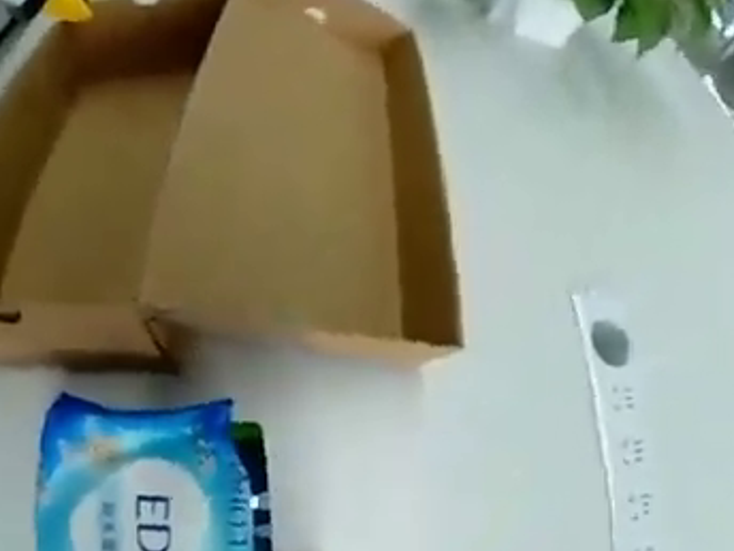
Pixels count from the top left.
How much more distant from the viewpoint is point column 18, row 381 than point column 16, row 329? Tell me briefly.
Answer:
Point column 18, row 381 is farther by 4.5 centimeters.
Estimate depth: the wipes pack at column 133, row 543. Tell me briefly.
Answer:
I'd say 16.5 centimeters.
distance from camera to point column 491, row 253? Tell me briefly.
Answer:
Estimated at 32.9 centimeters.
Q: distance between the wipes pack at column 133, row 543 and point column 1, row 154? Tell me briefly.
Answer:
They're about 26.5 centimeters apart.
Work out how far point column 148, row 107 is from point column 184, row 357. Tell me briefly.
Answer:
My estimate is 23.1 centimeters.
